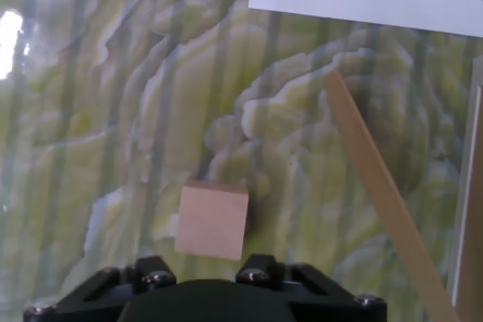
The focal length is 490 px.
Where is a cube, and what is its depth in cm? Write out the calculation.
Pixel: (213, 221)
Endpoints: (178, 215), (246, 224)
Size in pixels = sqrt((246 - 178)**2 + (224 - 215)**2) = 69 px
Actual size ~ 5.0 cm
Distance = focal length * actual size / size in pixels = 490 * 5.0 / 69 = 35.5 cm
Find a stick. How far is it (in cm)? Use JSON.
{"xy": [382, 191], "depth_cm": 33.4}
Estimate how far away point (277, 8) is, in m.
0.396
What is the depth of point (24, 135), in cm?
40.1
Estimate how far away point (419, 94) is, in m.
0.397
